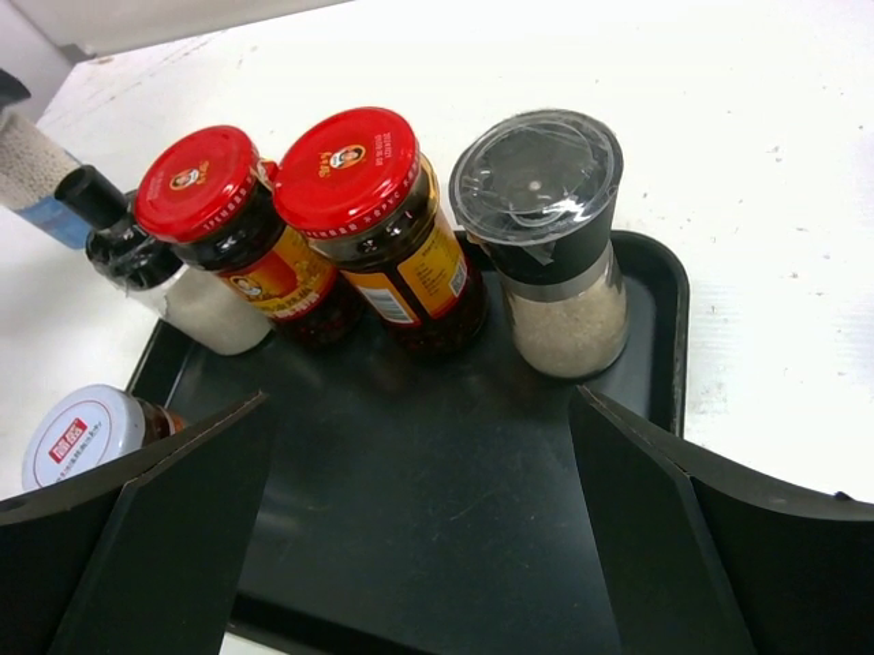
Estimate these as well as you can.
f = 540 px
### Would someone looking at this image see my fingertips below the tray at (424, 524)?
No.

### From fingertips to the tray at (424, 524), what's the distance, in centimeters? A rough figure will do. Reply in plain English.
Straight-line range from the fingertips to the tray at (424, 524): 15 cm.

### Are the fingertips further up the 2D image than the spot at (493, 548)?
Yes.

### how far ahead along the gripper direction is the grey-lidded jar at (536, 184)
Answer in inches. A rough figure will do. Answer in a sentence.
Moving straight along its axis, the tool tip reaches the level of the grey-lidded jar at (536, 184) after 3 in.

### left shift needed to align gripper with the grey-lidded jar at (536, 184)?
no

